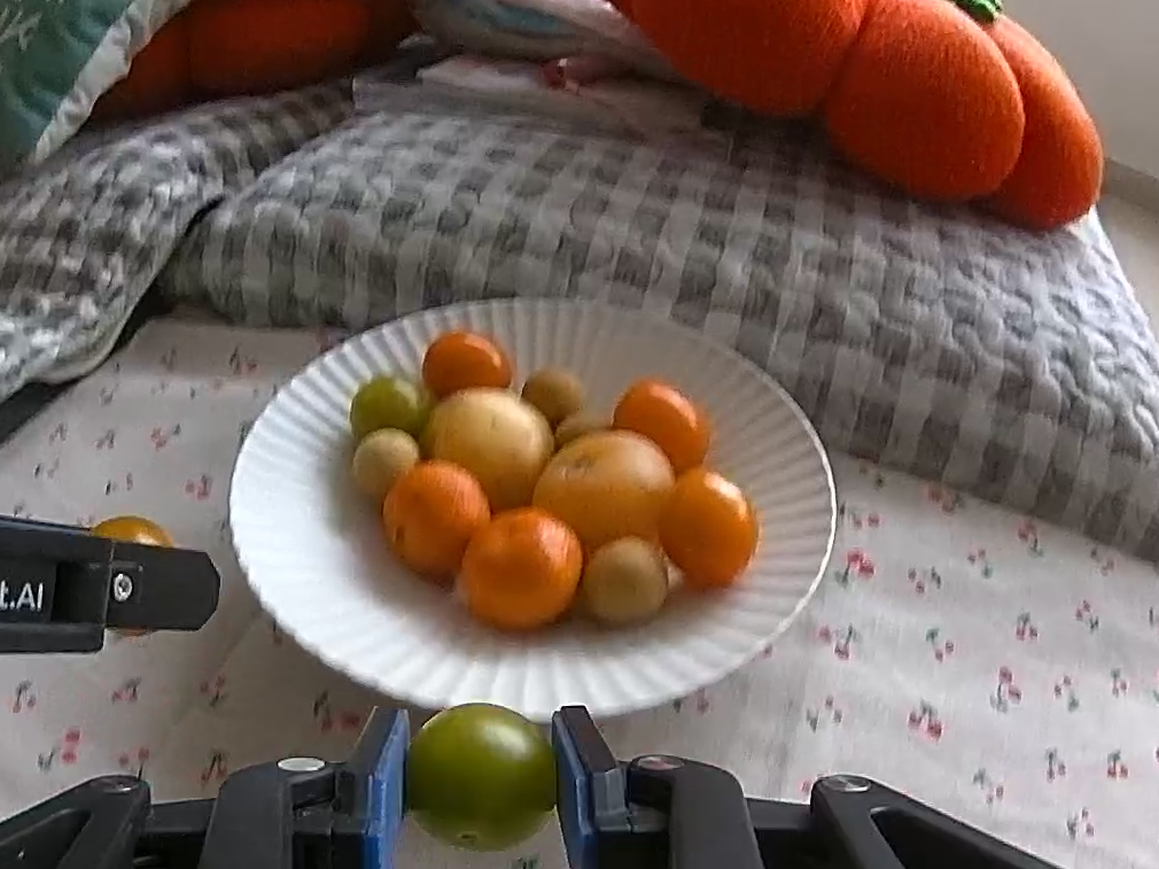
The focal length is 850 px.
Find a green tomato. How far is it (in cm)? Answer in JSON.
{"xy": [481, 774], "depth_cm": 12.6}
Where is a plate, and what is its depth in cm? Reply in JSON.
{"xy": [785, 464], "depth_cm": 29.7}
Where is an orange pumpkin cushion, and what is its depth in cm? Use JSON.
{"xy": [854, 39], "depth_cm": 35.5}
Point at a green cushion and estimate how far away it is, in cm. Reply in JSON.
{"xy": [62, 16], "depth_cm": 42.2}
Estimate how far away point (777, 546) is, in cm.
27.2
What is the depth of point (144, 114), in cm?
54.2
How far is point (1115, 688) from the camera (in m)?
0.264
